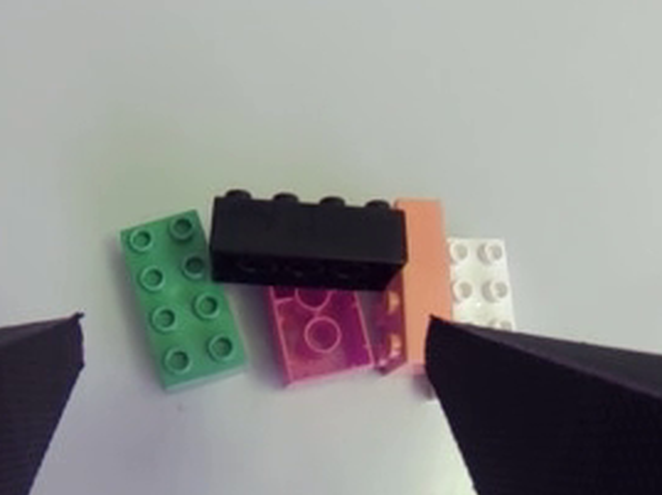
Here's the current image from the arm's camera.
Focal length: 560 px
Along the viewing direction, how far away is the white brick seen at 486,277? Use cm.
Roughly 21 centimeters
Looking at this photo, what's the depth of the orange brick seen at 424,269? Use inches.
Roughly 8 inches
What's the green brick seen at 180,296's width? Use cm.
Roughly 3 centimeters
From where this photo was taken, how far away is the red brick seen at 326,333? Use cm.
Roughly 20 centimeters
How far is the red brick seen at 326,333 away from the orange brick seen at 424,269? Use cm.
Roughly 4 centimeters
